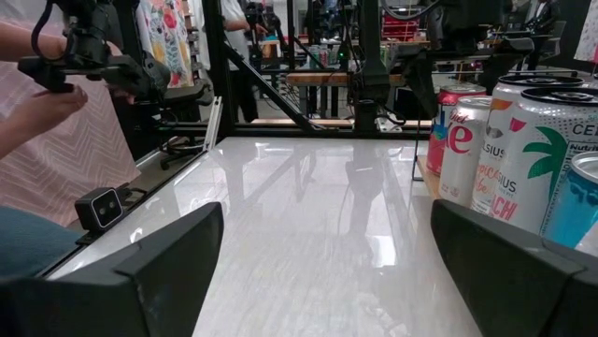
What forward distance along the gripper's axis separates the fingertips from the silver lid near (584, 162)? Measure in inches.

1.7 inches

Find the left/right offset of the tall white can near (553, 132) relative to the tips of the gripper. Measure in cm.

Right 13.3 centimetres

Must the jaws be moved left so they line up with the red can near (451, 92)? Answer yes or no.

No

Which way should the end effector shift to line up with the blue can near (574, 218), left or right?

Right

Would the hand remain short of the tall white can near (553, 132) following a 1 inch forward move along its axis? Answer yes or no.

Yes

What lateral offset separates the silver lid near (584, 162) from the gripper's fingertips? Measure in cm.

Right 13.0 centimetres

